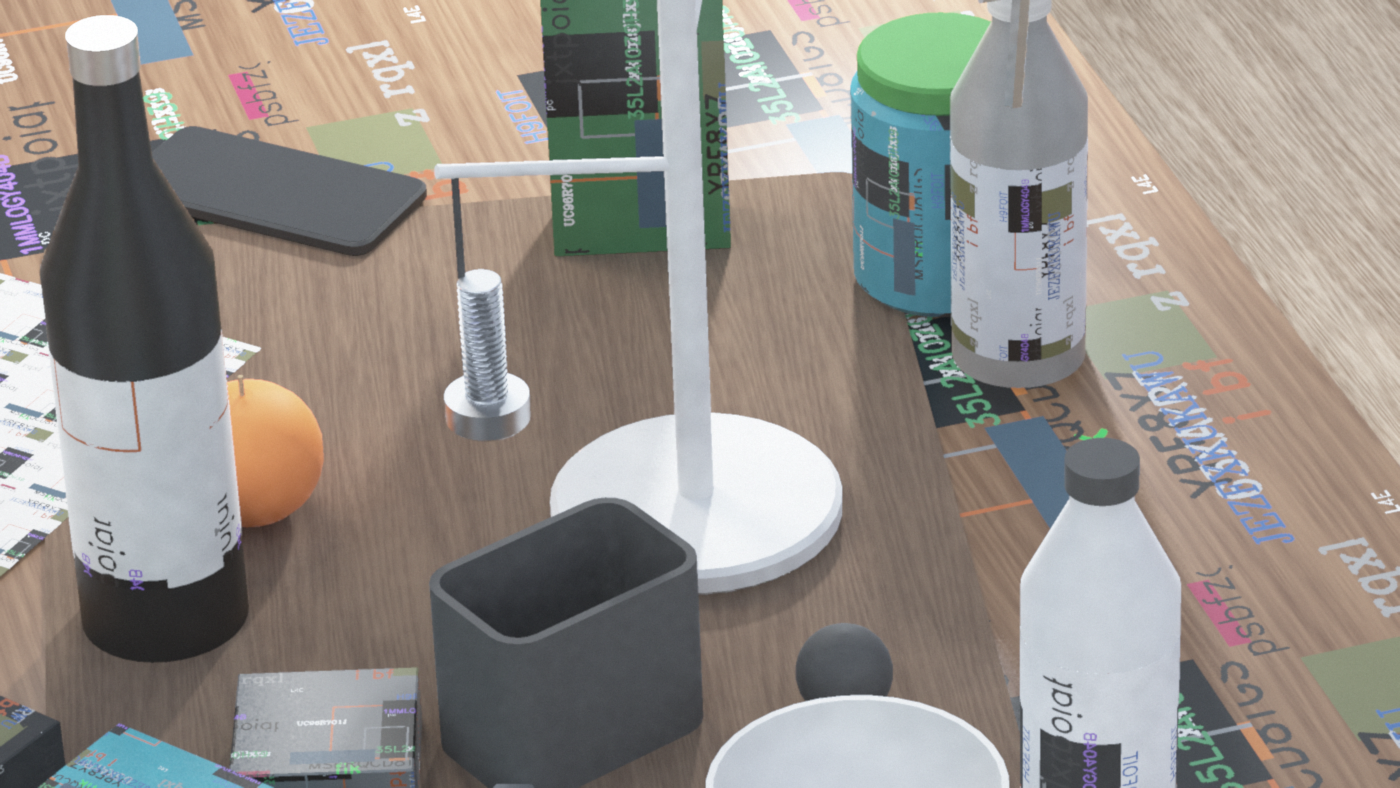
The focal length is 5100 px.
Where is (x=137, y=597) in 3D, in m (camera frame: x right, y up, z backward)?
(-0.250, -0.090, -2.269)

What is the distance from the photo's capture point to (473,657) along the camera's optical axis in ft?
7.12

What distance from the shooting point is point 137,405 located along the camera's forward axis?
2.21 metres

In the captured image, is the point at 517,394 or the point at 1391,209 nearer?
the point at 517,394

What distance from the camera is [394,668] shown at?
2230 millimetres

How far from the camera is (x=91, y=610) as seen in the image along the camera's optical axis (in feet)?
7.51

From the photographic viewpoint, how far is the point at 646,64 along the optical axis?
8.238 feet

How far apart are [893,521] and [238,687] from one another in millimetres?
330

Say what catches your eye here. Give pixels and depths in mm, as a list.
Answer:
- ball (843,663): 2208 mm
- bottle (1019,210): 2403 mm

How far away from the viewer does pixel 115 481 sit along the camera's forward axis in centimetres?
223.6

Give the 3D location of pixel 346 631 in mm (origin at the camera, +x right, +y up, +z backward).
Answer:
(-160, -107, -2304)

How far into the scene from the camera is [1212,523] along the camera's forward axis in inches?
92.76

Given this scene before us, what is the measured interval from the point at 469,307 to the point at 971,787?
0.31 metres

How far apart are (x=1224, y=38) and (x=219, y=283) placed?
1.79m

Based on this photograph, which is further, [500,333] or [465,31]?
[465,31]

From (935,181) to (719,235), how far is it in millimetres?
149

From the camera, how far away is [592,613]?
216.1 centimetres

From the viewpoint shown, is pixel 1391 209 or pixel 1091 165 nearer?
pixel 1091 165
